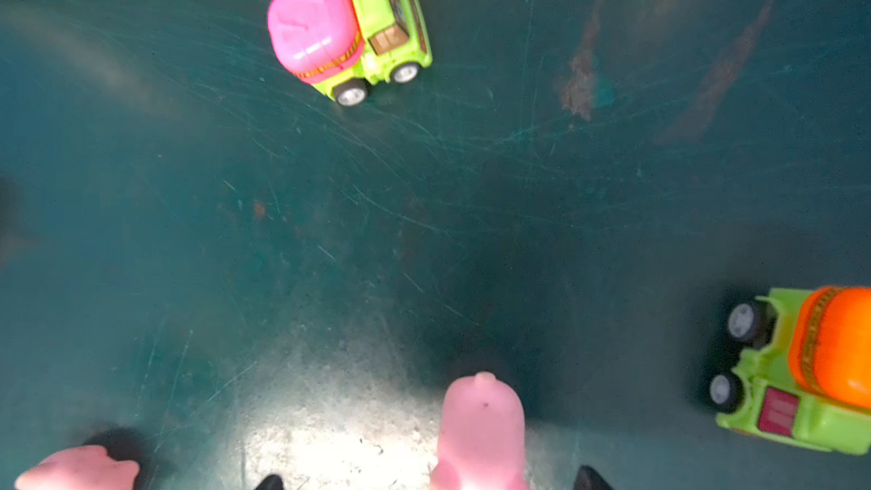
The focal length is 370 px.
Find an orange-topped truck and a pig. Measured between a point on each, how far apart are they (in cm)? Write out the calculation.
Orange-topped truck: pixel (825, 372), depth ≈ 10.1 cm
Pig: pixel (483, 442), depth ≈ 12.0 cm
Difference across the image ≈ 9.3 cm
Depth difference = 12.0 − 10.1 = 1.9 cm
Distance = √(difference across the image² + depth difference²) = √(9.3² + 1.9²) = 9.5 cm
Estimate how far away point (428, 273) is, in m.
0.149
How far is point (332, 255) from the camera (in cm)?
15.6
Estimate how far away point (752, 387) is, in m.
0.118
